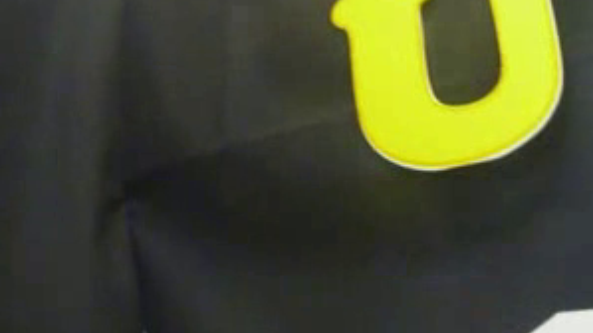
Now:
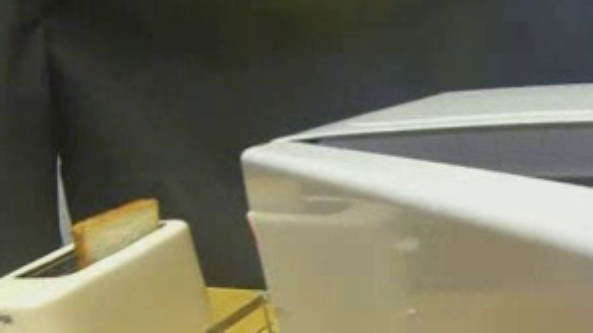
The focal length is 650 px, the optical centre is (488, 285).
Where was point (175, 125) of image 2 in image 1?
[270, 321]
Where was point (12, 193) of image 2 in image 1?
out of view
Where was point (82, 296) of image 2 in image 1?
out of view
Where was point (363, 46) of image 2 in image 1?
[467, 249]
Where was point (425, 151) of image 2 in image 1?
out of view
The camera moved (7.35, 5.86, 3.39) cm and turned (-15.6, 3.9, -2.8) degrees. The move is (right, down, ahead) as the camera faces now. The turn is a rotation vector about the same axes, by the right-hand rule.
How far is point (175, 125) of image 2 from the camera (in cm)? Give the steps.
Same point in image 1: (270, 321)
Lens distortion: too large to triangulate
Estimated depth ≈ 78.1 cm
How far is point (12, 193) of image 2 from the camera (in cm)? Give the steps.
Same point in image 1: out of view, so can't triangulate
Estimated depth ≈ 78.2 cm
